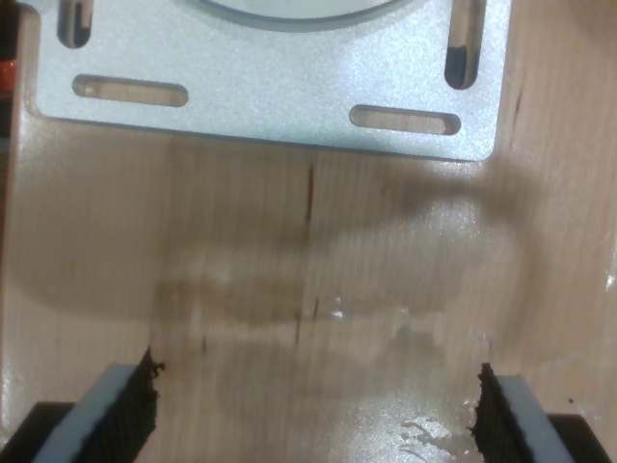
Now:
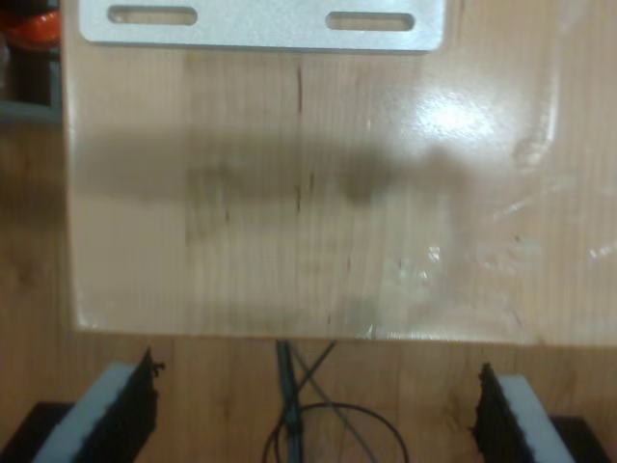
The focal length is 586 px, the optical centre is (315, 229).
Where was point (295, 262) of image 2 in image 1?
[286, 409]
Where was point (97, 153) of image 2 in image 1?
[45, 255]
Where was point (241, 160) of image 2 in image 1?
[228, 275]
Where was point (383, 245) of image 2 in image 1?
[400, 394]
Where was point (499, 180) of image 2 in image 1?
[551, 324]
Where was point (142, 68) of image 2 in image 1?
[112, 154]
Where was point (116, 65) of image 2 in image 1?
[79, 147]
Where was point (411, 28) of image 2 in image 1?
[455, 132]
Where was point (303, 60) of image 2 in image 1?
[317, 158]
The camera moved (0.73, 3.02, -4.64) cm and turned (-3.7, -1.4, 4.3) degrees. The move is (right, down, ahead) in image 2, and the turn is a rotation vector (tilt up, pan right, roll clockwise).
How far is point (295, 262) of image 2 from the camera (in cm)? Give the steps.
In image 1: (286, 409)
Lens distortion: small
Without the rotation = (286, 409) rotated by (3.7, 1.4, -4.3) degrees = (313, 369)
Parallax in y = 369 - 262 = 107 px
Pixels from centre = 369 - 229 = 140 px
Depth = (focal length * move down - pixels from centre * move ahead) / parallax = (586 * 3.02 - 140 * (-4.64)) / 107 = (1769.72 - (-649.6)) / 107 = 2419.32 / 107 = 22.6 cm
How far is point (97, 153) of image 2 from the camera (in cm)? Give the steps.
In image 1: (45, 255)
Lens distortion: small
Without the rotation = (45, 255) rotated by (3.7, 1.4, -4.3) degrees = (64, 236)
Parallax in y = 236 - 153 = 83 px
Pixels from centre = 236 - 229 = 7 px
Depth = (focal length * move down - pixels from centre * move ahead) / parallax = (586 * 3.02 - 7 * (-4.64)) / 83 = (1769.72 - (-32.48)) / 83 = 1802.2 / 83 = 21.7 cm
